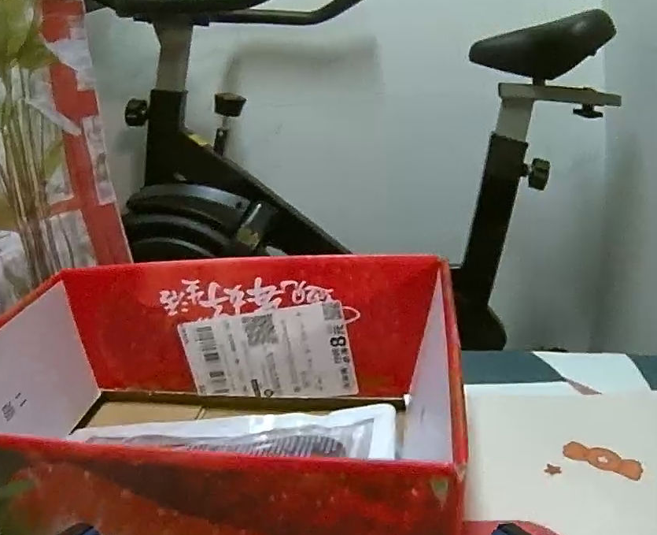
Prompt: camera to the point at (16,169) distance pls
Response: Its depth is about 70.7 cm.

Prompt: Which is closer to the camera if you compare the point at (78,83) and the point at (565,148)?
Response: That's the point at (78,83).

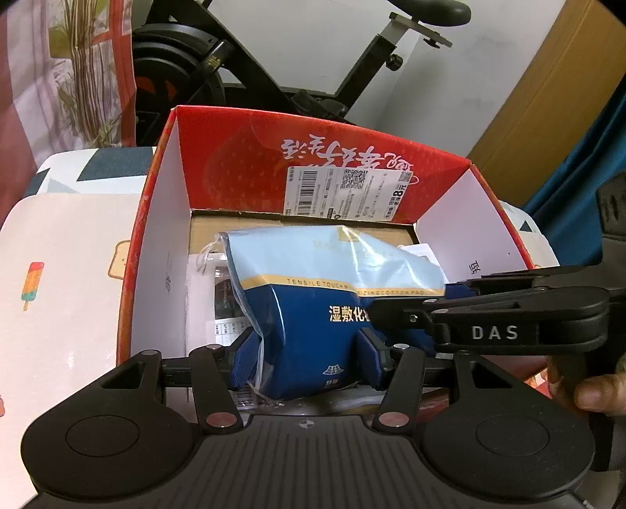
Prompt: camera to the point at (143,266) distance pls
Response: Its depth is about 12.4 cm.

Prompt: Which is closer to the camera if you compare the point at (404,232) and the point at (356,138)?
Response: That's the point at (356,138).

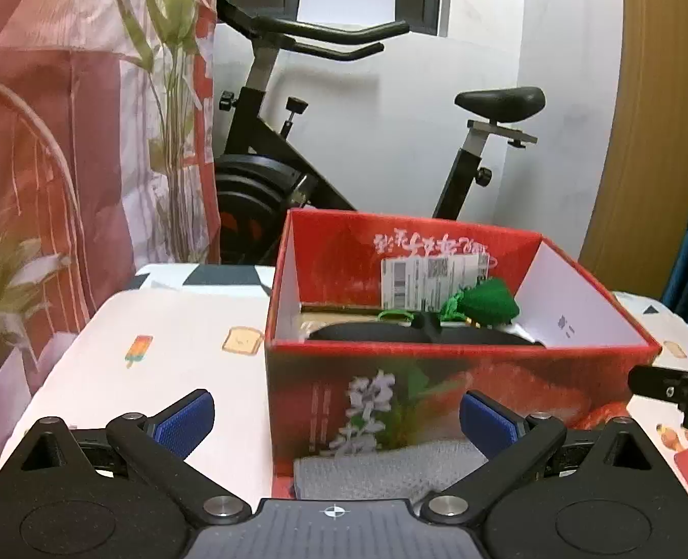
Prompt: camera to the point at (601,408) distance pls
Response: Its depth is about 24.9 cm.

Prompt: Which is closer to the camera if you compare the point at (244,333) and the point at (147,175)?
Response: That's the point at (244,333).

